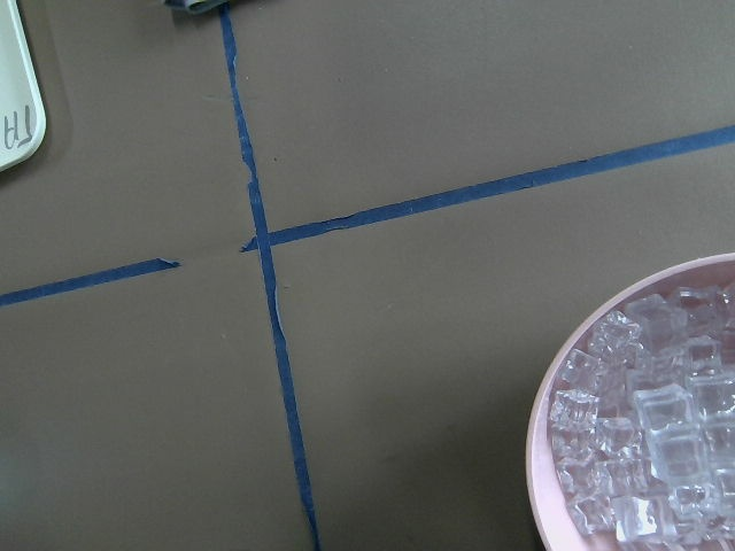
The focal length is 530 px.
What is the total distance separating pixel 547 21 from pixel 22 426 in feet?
1.735

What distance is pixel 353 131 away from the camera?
383mm

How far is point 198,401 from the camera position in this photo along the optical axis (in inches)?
16.44

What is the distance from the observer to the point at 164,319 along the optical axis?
424 mm

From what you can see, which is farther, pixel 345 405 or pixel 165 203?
pixel 165 203

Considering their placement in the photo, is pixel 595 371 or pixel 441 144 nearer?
pixel 595 371

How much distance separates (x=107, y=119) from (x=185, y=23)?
102mm

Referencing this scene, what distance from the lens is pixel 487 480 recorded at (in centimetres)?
36.1

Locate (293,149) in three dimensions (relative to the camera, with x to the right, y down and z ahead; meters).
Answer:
(-0.056, -0.092, 0.395)

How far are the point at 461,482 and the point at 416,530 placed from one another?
0.049 m

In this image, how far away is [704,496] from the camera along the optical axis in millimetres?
277

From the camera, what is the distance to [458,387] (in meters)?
0.365

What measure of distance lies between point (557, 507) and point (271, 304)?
23.3 cm

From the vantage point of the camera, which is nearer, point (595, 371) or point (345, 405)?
point (595, 371)

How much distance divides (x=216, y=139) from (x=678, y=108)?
32.1cm

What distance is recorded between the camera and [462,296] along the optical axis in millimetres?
364

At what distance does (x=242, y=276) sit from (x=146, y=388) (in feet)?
0.413

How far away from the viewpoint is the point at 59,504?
1.488 ft

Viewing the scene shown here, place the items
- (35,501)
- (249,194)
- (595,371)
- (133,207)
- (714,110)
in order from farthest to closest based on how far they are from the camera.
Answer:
(35,501) > (133,207) > (249,194) > (714,110) > (595,371)

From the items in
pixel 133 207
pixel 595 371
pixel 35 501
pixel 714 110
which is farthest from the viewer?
pixel 35 501

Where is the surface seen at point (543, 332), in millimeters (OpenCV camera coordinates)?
(115, 39, 350)

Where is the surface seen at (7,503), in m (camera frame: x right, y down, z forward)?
(-0.321, 0.204, 0.468)

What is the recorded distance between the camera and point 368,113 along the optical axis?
1.246 feet
